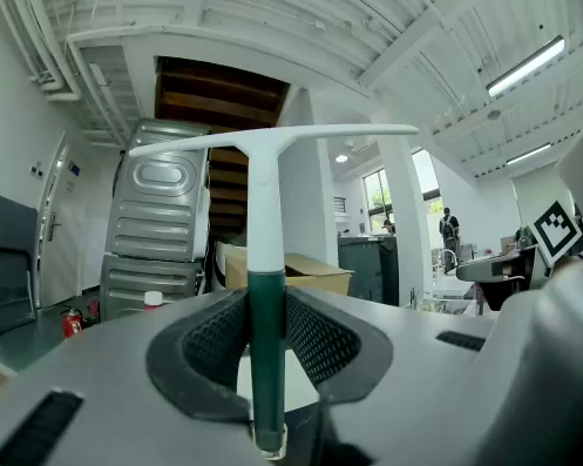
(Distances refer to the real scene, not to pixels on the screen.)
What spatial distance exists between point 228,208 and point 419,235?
7.419 feet

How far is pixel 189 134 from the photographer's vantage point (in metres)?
0.839

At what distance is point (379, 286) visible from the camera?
150.7 centimetres

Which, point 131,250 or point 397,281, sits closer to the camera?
point 131,250

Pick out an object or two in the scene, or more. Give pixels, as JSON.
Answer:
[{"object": "blade", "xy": [270, 140]}]

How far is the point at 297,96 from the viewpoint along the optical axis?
1.555m

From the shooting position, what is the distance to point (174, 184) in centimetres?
79.9

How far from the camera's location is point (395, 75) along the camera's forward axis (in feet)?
4.438

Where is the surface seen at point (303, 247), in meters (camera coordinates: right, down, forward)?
(0.094, 0.112, 1.421)

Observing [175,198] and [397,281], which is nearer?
[175,198]

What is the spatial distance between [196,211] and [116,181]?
506mm

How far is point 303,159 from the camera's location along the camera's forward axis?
57.52 inches

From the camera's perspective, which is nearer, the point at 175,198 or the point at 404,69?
the point at 175,198

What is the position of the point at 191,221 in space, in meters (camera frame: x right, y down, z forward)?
(-0.527, -0.051, 0.846)

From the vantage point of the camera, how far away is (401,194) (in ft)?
5.063

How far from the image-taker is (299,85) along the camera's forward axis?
1.272m

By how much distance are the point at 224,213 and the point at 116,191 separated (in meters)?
1.756

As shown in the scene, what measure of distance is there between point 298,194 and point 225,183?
3.561 feet
